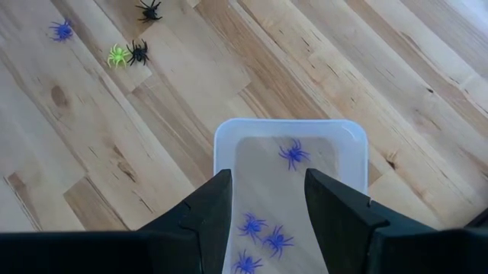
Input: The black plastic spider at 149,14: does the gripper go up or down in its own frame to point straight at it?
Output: Up
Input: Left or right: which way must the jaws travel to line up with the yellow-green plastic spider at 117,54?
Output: Left
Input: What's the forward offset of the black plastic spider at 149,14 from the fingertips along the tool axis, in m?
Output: 0.241 meters
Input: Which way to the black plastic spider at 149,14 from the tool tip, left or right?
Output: Left
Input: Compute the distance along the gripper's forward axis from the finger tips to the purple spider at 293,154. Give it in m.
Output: 0.149 meters
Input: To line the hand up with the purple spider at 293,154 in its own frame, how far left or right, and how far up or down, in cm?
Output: 3.8 centimeters to the right; 5.7 centimeters down
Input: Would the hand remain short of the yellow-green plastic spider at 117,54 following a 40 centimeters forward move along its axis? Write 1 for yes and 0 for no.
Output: 0
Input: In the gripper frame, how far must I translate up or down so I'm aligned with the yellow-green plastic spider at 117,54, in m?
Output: 0.045 meters up
